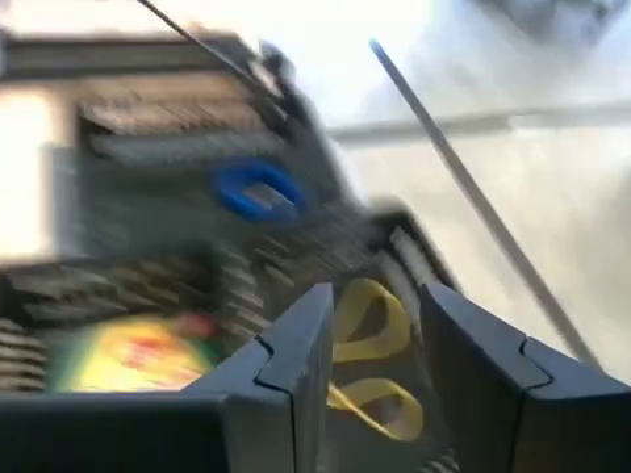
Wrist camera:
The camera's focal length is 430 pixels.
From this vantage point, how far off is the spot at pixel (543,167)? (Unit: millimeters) approx. 1978 millimeters
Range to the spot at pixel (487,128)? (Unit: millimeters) approx. 2064 millimeters
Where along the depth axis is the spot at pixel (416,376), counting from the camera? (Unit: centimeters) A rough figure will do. approx. 27 centimeters
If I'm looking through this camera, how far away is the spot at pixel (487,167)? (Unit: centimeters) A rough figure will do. approx. 190 centimeters
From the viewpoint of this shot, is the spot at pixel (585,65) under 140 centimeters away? nope
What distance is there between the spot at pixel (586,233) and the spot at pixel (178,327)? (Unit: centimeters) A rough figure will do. approx. 199 centimeters
